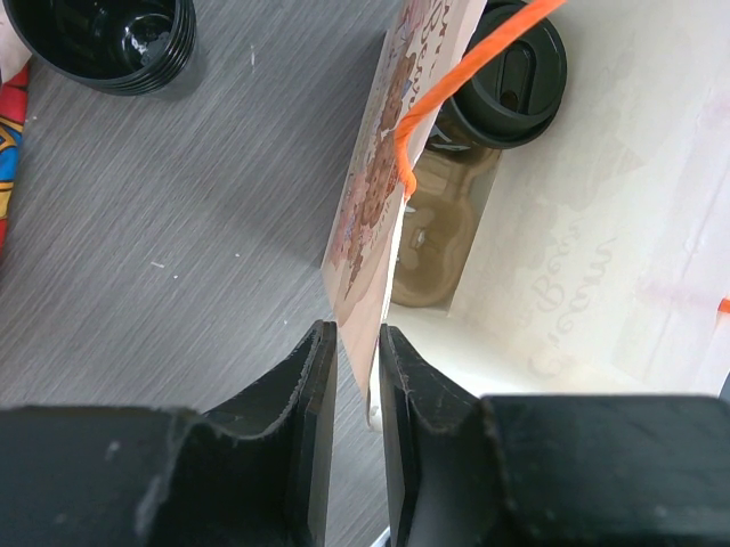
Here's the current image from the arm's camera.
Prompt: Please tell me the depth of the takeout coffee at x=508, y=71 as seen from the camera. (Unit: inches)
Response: Approx. 10.5 in

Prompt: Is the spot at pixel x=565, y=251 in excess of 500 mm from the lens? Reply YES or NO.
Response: NO

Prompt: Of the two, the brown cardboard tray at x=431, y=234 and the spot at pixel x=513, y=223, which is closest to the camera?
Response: The spot at pixel x=513, y=223

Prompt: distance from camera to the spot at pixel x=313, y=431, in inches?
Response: Approx. 3.2 in

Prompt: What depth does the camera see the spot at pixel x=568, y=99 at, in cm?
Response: Approx. 27.9 cm

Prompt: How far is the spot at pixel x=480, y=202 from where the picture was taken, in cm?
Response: Approx. 36.0 cm

